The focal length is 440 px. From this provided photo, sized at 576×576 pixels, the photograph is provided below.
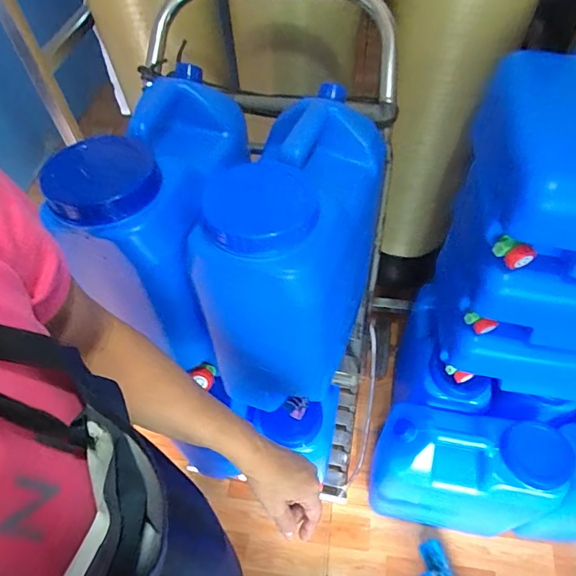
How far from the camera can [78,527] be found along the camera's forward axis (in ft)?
0.811

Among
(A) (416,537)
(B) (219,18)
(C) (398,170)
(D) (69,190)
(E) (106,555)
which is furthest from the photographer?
(A) (416,537)

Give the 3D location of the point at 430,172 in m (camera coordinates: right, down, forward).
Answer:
(0.315, -0.256, 0.981)

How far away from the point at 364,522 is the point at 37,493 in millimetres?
1132

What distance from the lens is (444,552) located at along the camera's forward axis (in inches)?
43.98

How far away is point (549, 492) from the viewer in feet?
2.667

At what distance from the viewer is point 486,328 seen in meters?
0.769

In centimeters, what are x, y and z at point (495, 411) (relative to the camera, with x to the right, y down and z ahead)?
(44.3, 26.3, 94.7)

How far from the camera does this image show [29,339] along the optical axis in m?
0.221

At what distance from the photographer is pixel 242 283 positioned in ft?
1.583

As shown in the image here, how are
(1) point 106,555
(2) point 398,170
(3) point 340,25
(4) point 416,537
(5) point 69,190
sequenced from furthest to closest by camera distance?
1. (4) point 416,537
2. (2) point 398,170
3. (3) point 340,25
4. (5) point 69,190
5. (1) point 106,555

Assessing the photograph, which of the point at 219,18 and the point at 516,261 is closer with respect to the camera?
the point at 516,261

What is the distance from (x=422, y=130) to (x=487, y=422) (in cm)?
62.6

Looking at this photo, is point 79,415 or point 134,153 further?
point 134,153

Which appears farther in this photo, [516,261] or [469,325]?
[469,325]

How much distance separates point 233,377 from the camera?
2.154 feet

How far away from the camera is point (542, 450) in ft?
2.825

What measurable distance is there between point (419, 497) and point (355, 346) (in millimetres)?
387

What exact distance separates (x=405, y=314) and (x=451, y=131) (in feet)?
2.188

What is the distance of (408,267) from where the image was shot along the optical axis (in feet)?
4.243

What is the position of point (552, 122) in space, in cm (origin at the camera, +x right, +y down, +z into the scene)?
(45.4, -28.4, 75.9)

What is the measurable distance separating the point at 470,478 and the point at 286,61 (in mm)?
901

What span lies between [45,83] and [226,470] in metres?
0.970
